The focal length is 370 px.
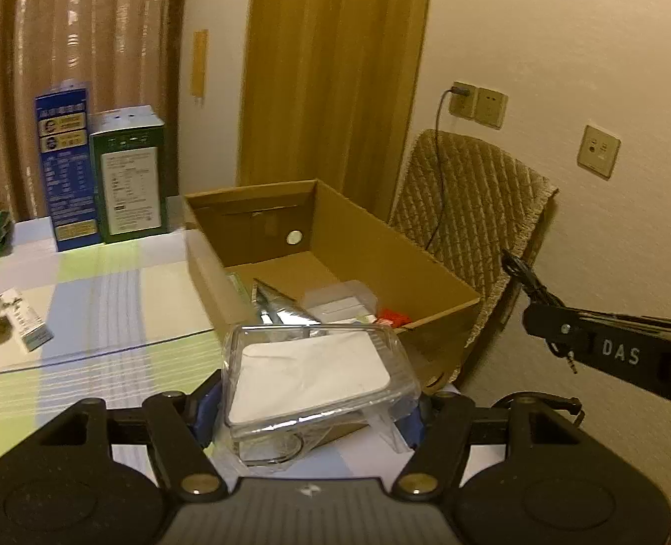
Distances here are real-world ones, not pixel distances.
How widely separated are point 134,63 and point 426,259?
1358 millimetres

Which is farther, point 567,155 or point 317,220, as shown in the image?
point 567,155

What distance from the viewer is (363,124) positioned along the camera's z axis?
914 mm

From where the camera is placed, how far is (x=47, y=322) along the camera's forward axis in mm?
377

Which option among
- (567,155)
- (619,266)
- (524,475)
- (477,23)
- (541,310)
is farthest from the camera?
(477,23)

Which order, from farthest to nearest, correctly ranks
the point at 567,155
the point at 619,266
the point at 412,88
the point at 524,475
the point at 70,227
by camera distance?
the point at 412,88, the point at 567,155, the point at 619,266, the point at 70,227, the point at 524,475

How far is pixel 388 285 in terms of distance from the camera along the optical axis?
0.454 metres

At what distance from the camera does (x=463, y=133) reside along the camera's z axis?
84.5cm

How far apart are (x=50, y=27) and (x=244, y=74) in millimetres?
1027

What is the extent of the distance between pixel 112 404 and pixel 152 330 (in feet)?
0.384

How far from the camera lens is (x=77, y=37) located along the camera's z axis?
927mm

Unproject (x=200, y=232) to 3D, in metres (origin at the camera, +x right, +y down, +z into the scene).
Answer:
(-0.142, -0.043, 0.373)

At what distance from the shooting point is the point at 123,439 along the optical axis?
78 mm

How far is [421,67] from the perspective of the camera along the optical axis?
898 mm

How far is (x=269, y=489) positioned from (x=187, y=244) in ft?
1.499

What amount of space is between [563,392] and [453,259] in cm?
42.1

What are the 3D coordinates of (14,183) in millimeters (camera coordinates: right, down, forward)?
(-1242, -372, 1018)

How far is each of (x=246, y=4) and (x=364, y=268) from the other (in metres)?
0.618

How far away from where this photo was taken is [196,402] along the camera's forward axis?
0.099 meters

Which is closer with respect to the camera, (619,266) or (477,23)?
(619,266)

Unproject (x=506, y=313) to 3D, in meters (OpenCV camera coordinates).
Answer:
(0.412, 0.094, 0.823)

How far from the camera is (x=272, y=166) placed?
2.740 feet

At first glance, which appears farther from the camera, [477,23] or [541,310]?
[477,23]
